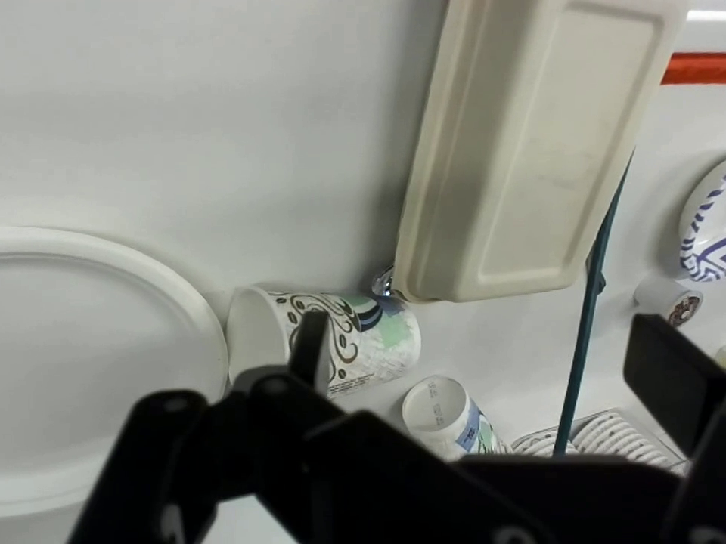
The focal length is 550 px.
Range to the cup at column 369, row 340? A rough figure will do. Reply in plain English.
=> Somewhere near 36 cm.
camera to the white plate at column 51, row 378 distance pls
A rough figure will do. Reply in plain English.
=> 34 cm or so.
please estimate depth for the beige tray at column 541, row 151
A rough figure will do. Reply in plain English.
=> The beige tray at column 541, row 151 sits about 31 cm away.
Quick one: the dark green rod at column 587, row 318 nearer the lens than the point at column 56, row 204?
=> no
Between the point at column 681, row 276 and the point at column 38, row 386, which is nearer the lens? Reply in plain English.
=> Looks like the point at column 38, row 386.
Less than 16 cm between the lens and the point at column 330, row 254?
=> no
